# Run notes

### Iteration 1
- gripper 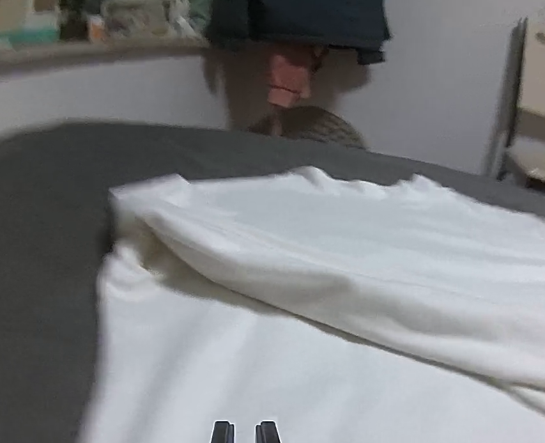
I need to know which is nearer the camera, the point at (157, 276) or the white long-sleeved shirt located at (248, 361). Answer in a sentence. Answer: Of the point at (157, 276) and the white long-sleeved shirt located at (248, 361), the shallower in depth is the white long-sleeved shirt located at (248, 361).
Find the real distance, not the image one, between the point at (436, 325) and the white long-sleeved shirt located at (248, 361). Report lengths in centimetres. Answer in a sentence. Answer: The estimated distance from the white long-sleeved shirt located at (248, 361) to the point at (436, 325) is 11.6 cm.
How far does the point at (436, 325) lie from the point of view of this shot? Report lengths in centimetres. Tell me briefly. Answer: The point at (436, 325) is at a depth of 27.0 cm.

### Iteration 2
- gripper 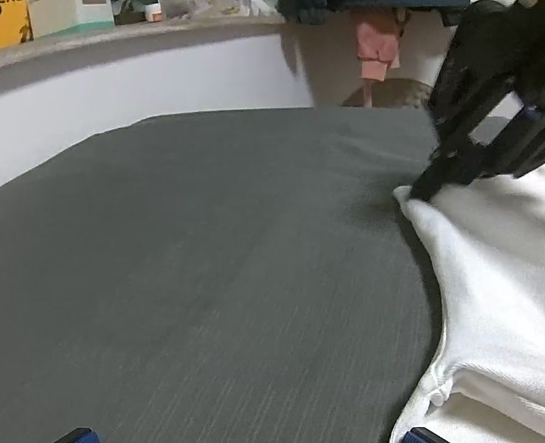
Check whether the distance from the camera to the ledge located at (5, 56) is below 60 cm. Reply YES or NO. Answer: YES

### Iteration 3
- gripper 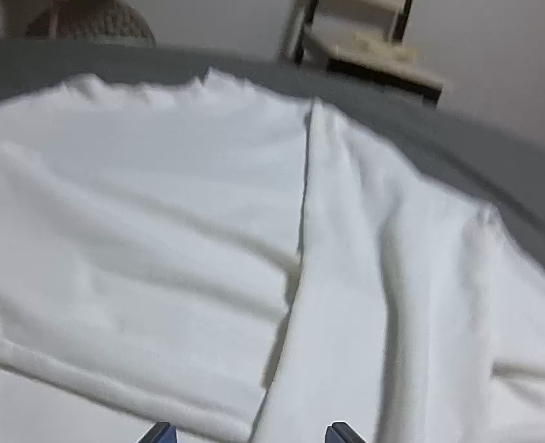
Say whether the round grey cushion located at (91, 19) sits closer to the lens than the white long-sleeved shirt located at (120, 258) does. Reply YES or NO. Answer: NO
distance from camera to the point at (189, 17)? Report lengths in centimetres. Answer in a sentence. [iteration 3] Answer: The point at (189, 17) lies at roughly 165.2 cm from the camera.

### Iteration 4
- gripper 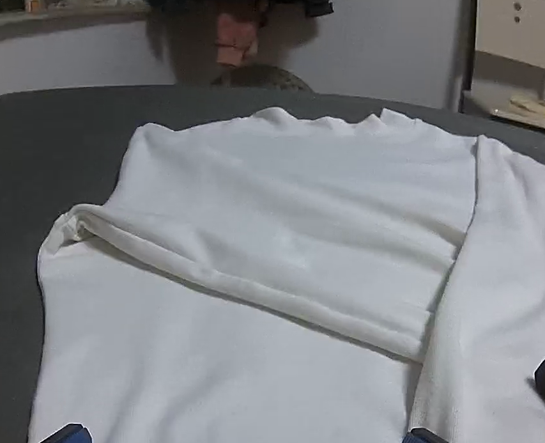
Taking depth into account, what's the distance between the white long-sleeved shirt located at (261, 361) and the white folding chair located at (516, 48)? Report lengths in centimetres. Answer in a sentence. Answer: As the crow flies, the white long-sleeved shirt located at (261, 361) to the white folding chair located at (516, 48) is 178.9 cm.
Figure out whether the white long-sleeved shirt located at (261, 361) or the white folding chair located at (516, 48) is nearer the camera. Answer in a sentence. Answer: Out of the white folding chair located at (516, 48) and the white long-sleeved shirt located at (261, 361), closest to the camera is the white long-sleeved shirt.
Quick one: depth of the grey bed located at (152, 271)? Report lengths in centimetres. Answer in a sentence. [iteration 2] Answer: By my estimate, the grey bed located at (152, 271) is 26.4 cm from the camera.
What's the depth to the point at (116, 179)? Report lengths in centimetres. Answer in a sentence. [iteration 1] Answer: From the lens, the point at (116, 179) is about 50.8 cm away.
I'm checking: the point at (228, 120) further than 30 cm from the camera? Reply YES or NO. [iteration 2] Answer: YES
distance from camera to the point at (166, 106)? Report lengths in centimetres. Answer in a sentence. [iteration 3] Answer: The distance from the camera to the point at (166, 106) is 42.7 cm.
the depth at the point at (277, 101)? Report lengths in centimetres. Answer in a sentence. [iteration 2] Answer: The point at (277, 101) appears at a camera distance of 136.8 cm.
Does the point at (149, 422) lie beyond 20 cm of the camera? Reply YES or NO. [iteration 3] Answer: NO
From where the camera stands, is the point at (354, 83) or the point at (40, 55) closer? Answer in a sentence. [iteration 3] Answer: Comparing how far the point at (354, 83) and the point at (40, 55) are from the camera, the nearer is the point at (40, 55).
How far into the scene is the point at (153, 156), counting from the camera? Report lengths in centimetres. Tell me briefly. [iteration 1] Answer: The depth of the point at (153, 156) is 60.6 cm.
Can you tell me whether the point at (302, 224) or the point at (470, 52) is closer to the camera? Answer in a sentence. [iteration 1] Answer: Between the point at (302, 224) and the point at (470, 52), the lens is nearest to the point at (302, 224).
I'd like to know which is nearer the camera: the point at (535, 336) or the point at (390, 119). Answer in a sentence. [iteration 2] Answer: The nearer to the camera, of the point at (535, 336) and the point at (390, 119), is the point at (535, 336).
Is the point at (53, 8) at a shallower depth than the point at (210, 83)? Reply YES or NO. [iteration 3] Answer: NO
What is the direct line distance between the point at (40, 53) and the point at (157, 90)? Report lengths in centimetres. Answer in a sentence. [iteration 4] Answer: Taking depth into account, the point at (40, 53) and the point at (157, 90) are 42.7 cm apart.
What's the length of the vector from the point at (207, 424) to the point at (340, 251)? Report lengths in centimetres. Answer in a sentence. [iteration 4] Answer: Measured point to point, the point at (207, 424) and the point at (340, 251) are 13.3 cm apart.
